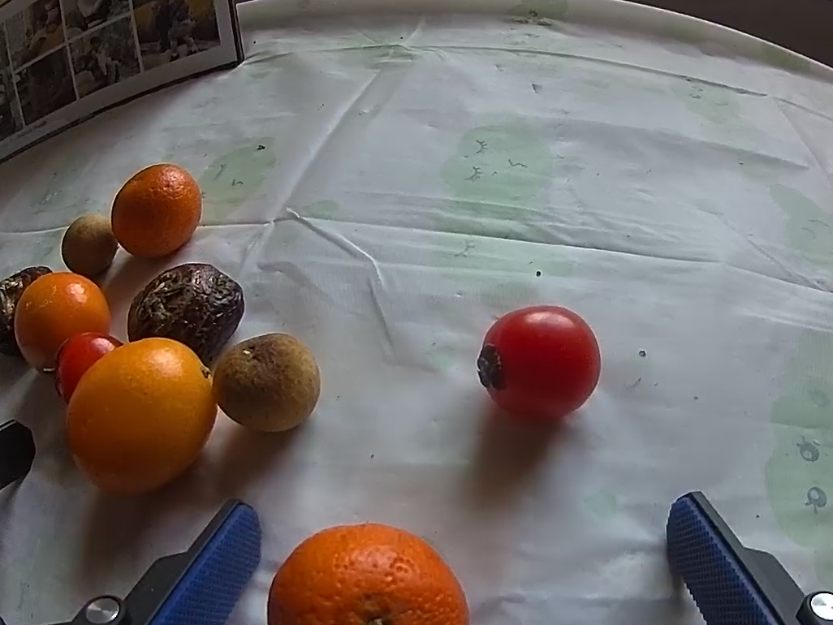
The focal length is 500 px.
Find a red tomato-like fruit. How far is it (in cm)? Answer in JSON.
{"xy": [537, 365], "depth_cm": 11.1}
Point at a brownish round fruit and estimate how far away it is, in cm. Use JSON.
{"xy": [266, 380], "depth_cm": 11.3}
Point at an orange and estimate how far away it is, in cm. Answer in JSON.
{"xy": [366, 604], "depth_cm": 7.3}
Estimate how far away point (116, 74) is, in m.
0.269
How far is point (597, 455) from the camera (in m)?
0.121
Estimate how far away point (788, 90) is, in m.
0.268
